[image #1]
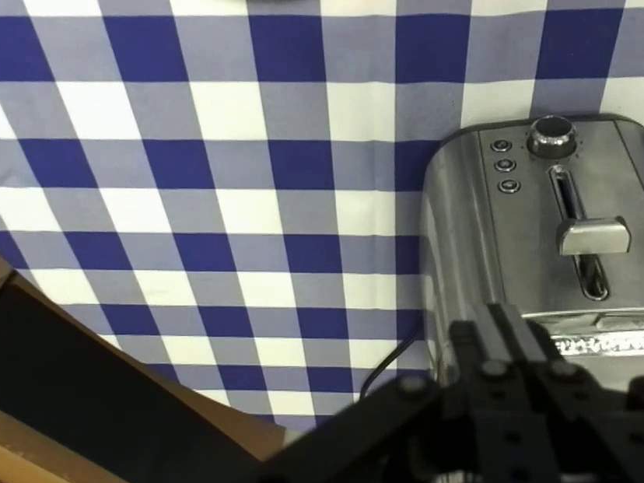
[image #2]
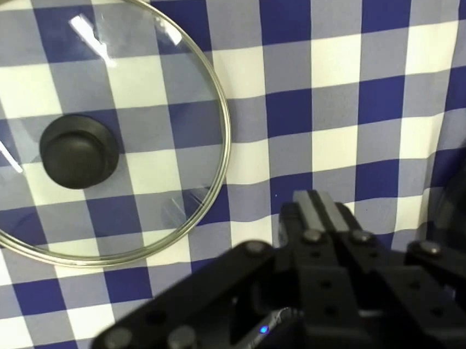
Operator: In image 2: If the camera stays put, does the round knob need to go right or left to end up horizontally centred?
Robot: right
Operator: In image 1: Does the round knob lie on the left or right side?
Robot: right
